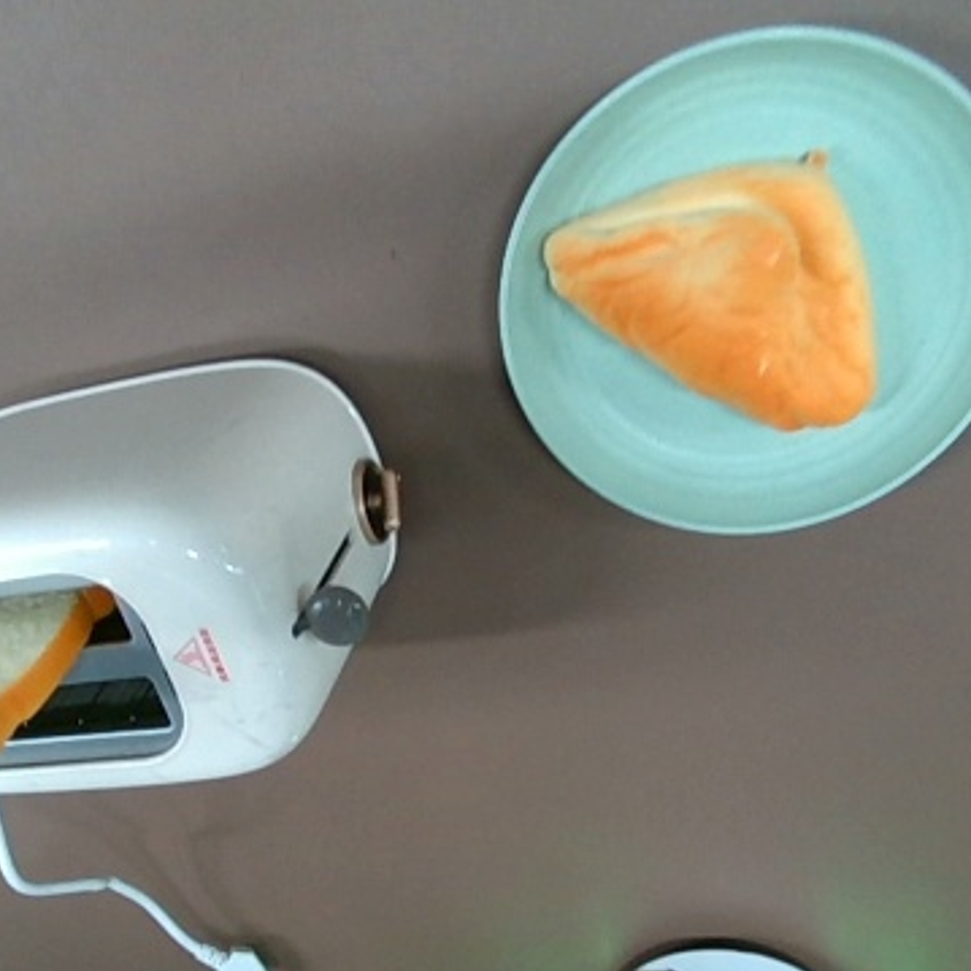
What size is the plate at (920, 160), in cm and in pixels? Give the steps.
True span: about 19.9 cm
Opposite edges: (596, 108), (940, 452)
Span in pixels = sqrt((940 - 596)^2 + (452 - 108)^2) = 486 px
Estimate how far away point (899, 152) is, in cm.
38.3
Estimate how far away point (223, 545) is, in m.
0.372
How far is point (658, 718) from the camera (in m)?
0.554
